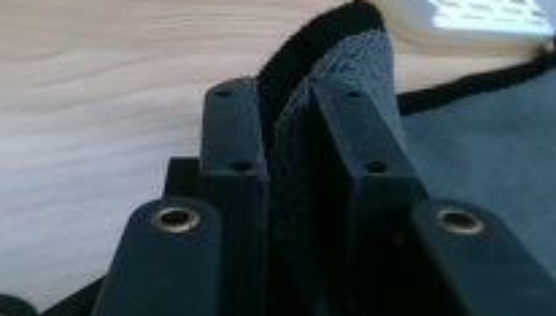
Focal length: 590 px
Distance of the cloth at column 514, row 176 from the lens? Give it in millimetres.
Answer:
276
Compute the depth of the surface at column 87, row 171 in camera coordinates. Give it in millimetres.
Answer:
164
